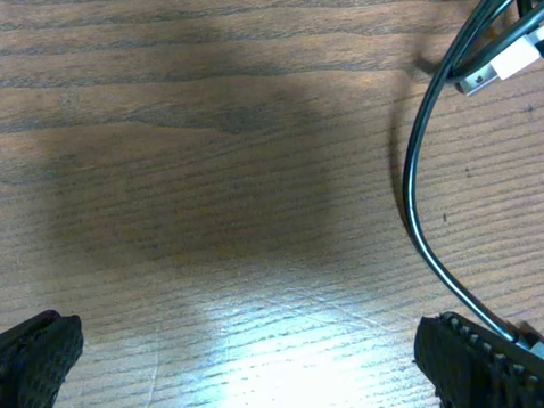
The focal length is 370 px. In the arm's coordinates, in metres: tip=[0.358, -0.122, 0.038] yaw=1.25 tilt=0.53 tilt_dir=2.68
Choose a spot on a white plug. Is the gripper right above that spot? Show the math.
White plug: at (505, 67)
Going straight down, the gripper lands at: (237, 297)
Gap right in the picture ≈ 0.099 m
Gap up in the picture ≈ 0.089 m
Picture right, in the arm's axes = (cos(yaw), sin(yaw)) = (cos(1.25), sin(1.25)) = (0.315, 0.949)
Picture up, in the arm's axes = (-sin(yaw), cos(yaw)) = (-0.949, 0.315)
Move = gap right × picture right + gap up × picture up = 0.099 × (0.315, 0.949) + 0.089 × (-0.949, 0.315) = (-0.053, 0.122) m
Goal = tip + move = (0.358, -0.122) + (-0.053, 0.122) = (0.305, 0.000) m
Length of the move = √((-0.053)² + 0.122²) = 0.133 m
Lined up (within 0.02 m)? 0.133 ≥ 0.02, so no
